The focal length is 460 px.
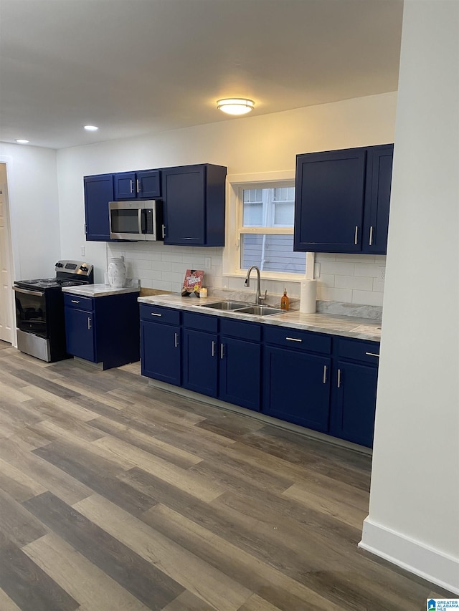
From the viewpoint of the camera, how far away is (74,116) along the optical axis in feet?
14.1

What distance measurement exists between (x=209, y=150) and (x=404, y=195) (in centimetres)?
295

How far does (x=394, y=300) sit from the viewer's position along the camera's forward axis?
2111mm

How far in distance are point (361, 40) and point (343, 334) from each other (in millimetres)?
1769

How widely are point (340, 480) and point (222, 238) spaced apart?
8.18 ft

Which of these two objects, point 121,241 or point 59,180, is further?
point 59,180

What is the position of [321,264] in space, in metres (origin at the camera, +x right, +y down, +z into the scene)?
(0.78, -0.34, 3.90)

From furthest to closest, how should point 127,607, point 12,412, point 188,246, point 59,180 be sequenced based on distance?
point 59,180 → point 188,246 → point 12,412 → point 127,607

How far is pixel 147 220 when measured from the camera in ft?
15.5

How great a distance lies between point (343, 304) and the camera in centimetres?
377

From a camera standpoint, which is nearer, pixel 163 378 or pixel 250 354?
pixel 250 354

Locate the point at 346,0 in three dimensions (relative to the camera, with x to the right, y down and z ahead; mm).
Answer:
(523, -1370, 2080)

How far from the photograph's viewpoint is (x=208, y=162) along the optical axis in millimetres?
4621

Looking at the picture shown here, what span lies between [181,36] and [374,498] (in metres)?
2.59

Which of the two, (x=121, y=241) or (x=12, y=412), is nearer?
(x=12, y=412)

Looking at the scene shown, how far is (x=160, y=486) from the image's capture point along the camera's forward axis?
2.86 metres

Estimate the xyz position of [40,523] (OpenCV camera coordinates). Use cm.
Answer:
(-101, 117, 248)

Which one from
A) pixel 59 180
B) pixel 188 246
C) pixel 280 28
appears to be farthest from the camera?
pixel 59 180

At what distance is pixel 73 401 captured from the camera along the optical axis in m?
4.25

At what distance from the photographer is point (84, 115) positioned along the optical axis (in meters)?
4.27

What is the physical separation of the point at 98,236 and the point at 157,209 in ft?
3.65

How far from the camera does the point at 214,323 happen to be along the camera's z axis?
3.95 meters

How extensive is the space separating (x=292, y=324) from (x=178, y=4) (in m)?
2.13
